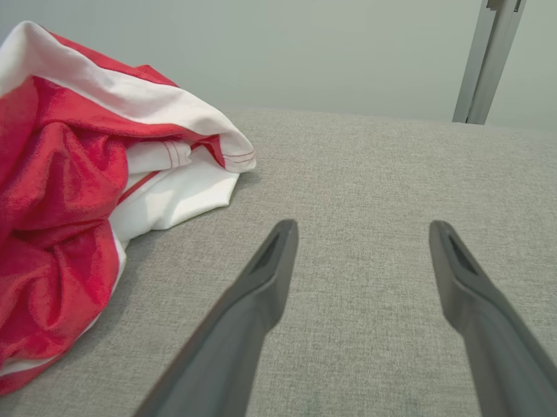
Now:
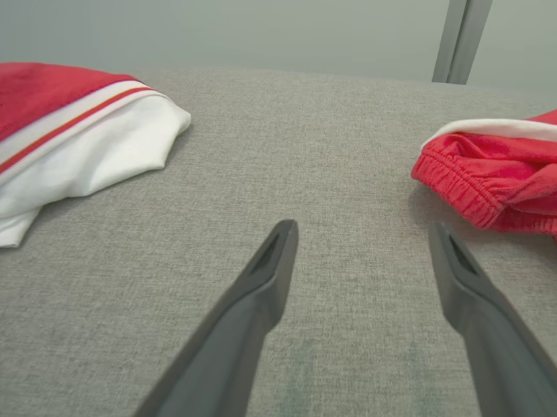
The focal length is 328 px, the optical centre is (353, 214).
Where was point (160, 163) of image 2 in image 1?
[226, 201]
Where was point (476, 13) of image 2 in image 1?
[497, 53]
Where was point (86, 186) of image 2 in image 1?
[168, 220]
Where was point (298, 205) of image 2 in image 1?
[341, 241]
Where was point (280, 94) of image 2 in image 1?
[320, 137]
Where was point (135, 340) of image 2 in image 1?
hidden
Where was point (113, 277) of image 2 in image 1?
[194, 299]
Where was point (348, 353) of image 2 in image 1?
[385, 369]
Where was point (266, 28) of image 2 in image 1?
[302, 67]
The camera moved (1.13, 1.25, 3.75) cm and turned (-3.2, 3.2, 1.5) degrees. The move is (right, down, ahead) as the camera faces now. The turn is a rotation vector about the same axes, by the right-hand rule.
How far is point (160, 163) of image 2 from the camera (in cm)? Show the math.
Same point in image 1: (226, 201)
Lens distortion: small
With the camera's turn undone = (226, 201) rotated by (3.2, -3.2, -1.5) degrees = (203, 186)
Disparity in x = 203 − 160 = 43 px
Pixels from centre = 203 − 353 = -150 px
Depth = (focal length × move right − pixels from centre × move ahead) ÷ disparity = (328 × 1.13 − (-150) × 3.75) ÷ 43 = (370.64 − (-562.5)) ÷ 43 = 933.14 ÷ 43 = 21.7 cm
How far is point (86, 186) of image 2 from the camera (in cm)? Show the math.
Same point in image 1: (168, 220)
Lens distortion: too large to triangulate
Depth by eye ≈ 19.1 cm
